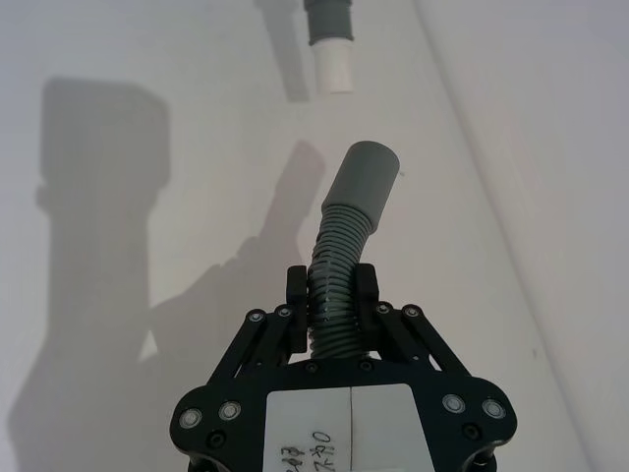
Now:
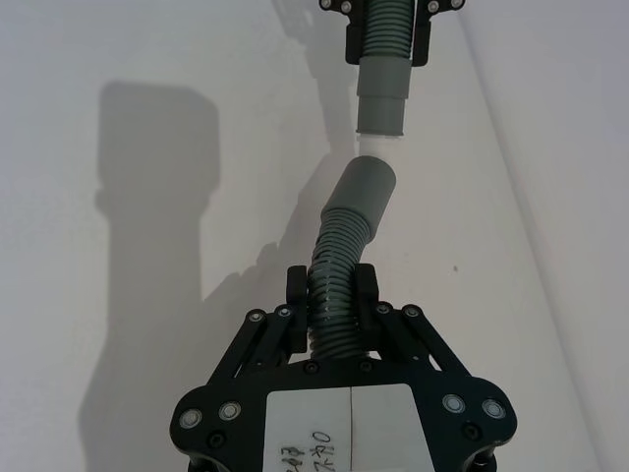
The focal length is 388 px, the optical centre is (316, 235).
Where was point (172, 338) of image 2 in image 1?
[122, 228]
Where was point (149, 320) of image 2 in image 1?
[98, 212]
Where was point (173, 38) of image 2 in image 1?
out of view
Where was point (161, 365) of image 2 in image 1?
[116, 251]
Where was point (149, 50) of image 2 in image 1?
out of view
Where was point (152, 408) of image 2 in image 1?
[114, 287]
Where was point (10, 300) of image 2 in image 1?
out of view
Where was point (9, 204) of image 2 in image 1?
out of view
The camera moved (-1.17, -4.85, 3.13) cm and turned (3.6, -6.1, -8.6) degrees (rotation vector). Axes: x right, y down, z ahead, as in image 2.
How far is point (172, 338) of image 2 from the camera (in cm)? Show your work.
Same point in image 1: (122, 228)
Lens distortion: small
Corrected for the turn = (122, 228) rotated by (-3.6, 6.1, 8.6) degrees = (173, 227)
Disparity in y = 227 - 338 = -111 px
Pixels from centre = 227 - 235 = -8 px
Depth = (focal length * move down - pixels from centre * move ahead) / disparity = (388 * (-4.85) - (-8) * 3.13) / (-111) = (-1881.8 - (-25.04)) / (-111) = -1856.76 / (-111) = 16.7 cm
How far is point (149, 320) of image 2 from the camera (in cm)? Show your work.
Same point in image 1: (98, 212)
Lens distortion: small
Corrected for the turn = (98, 212) rotated by (-3.6, 6.1, 8.6) degrees = (154, 209)
Disparity in y = 209 - 320 = -111 px
Pixels from centre = 209 - 235 = -26 px
Depth = (focal length * move down - pixels from centre * move ahead) / disparity = (388 * (-4.85) - (-26) * 3.13) / (-111) = (-1881.8 - (-81.38)) / (-111) = -1800.42 / (-111) = 16.2 cm
